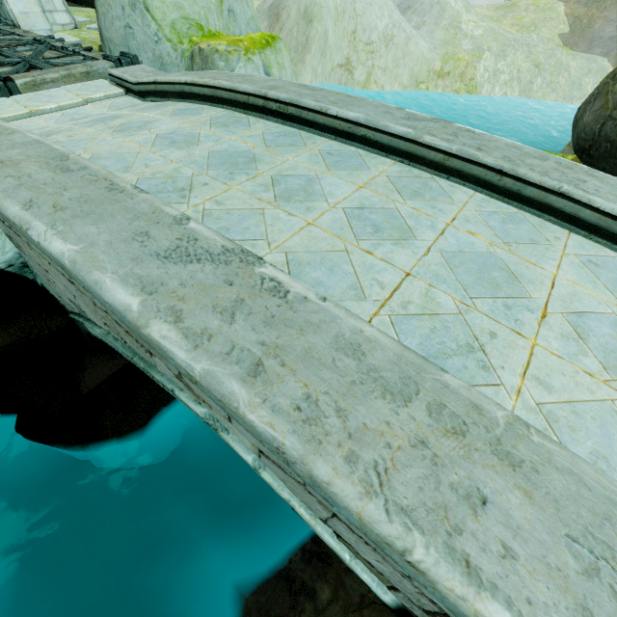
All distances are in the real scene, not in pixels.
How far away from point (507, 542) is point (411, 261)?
5.80 feet

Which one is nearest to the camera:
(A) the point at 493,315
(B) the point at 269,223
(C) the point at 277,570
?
(A) the point at 493,315

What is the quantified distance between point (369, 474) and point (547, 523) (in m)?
0.62

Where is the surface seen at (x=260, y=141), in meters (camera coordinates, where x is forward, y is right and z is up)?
(3.71, -0.57, 2.01)

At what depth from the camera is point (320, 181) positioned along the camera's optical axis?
10.1ft

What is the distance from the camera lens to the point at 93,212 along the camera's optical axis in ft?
6.42

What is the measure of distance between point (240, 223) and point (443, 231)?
1.73 meters

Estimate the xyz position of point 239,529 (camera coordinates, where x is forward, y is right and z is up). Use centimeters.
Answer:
(923, -206, -662)

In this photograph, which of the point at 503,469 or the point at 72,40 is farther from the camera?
the point at 72,40

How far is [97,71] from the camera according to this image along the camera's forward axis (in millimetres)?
6184

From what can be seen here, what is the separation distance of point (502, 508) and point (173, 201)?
2.98 m

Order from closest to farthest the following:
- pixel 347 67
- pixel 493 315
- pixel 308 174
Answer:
pixel 493 315 < pixel 308 174 < pixel 347 67

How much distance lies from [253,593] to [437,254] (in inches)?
335

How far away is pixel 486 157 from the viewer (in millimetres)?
2922

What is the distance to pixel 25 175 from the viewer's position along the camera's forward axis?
7.35 feet

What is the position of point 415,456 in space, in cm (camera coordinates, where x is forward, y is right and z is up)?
(114, 40, -55)

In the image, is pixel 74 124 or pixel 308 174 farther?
pixel 74 124

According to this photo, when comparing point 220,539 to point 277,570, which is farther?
point 220,539

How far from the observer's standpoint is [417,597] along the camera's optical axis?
192cm

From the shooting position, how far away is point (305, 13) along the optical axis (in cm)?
3102

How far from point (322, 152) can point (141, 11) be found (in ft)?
19.8

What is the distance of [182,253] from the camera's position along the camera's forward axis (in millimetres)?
1746

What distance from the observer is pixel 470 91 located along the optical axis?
34.8 m
